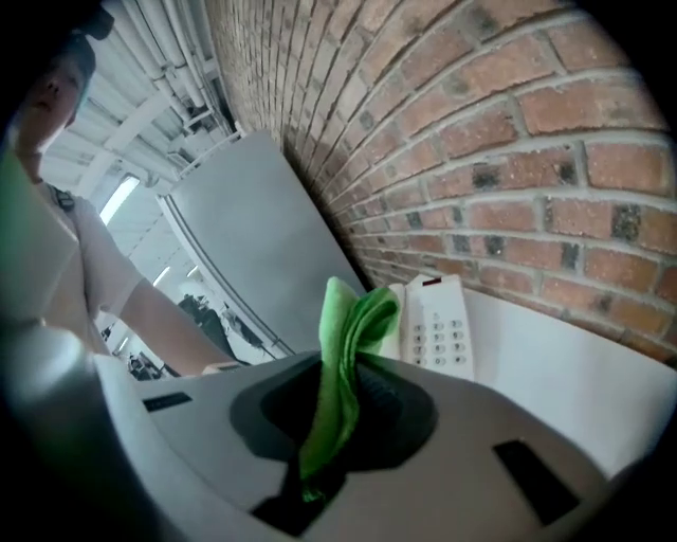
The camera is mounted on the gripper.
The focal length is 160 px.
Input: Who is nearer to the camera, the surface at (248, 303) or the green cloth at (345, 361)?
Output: the green cloth at (345, 361)
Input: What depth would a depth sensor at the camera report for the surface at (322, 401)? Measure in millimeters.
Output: approx. 85mm
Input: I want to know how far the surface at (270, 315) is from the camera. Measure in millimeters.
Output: approx. 661mm
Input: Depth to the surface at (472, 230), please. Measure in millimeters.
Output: approx. 223mm
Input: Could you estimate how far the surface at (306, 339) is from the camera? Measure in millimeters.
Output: approx. 742mm
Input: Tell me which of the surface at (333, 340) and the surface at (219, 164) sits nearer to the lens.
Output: the surface at (333, 340)
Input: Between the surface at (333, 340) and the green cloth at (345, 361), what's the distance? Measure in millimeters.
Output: approx. 16mm
